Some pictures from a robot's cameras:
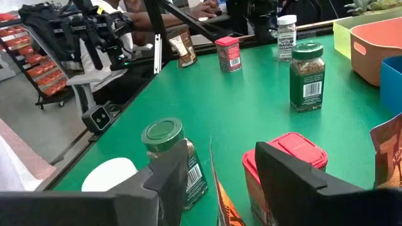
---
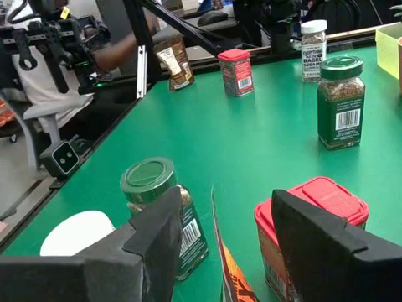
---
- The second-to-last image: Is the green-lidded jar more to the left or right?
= right
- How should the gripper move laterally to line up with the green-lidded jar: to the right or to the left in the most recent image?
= right
